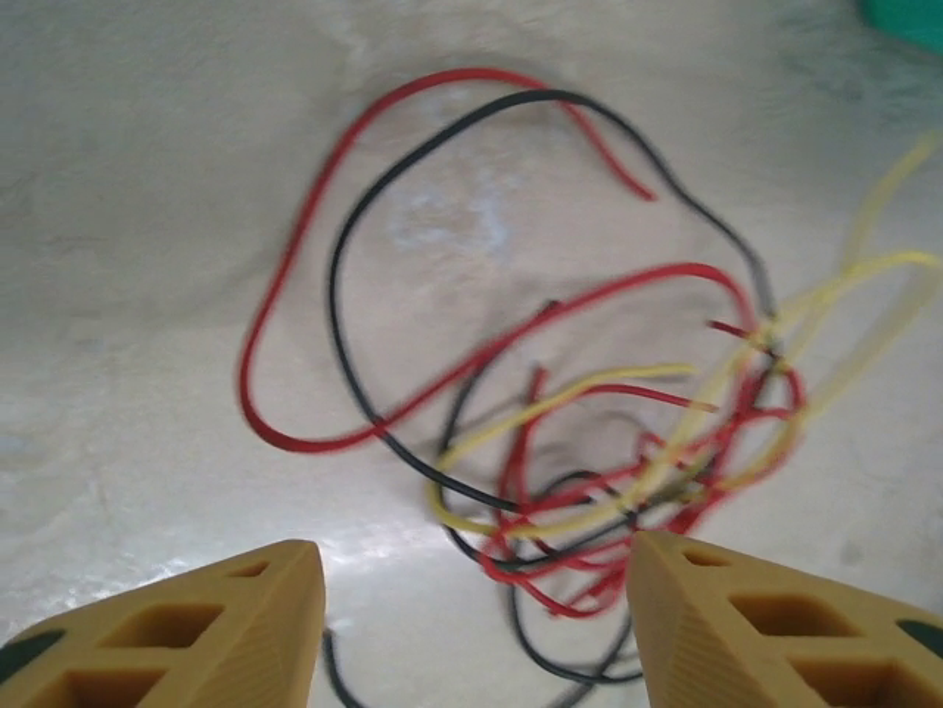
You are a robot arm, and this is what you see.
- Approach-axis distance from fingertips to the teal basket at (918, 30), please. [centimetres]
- Looks like 23.2 cm.
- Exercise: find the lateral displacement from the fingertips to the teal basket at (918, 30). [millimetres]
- 205 mm to the right or so.
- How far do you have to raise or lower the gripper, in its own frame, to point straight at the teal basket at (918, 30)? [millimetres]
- You'd move 89 mm up.
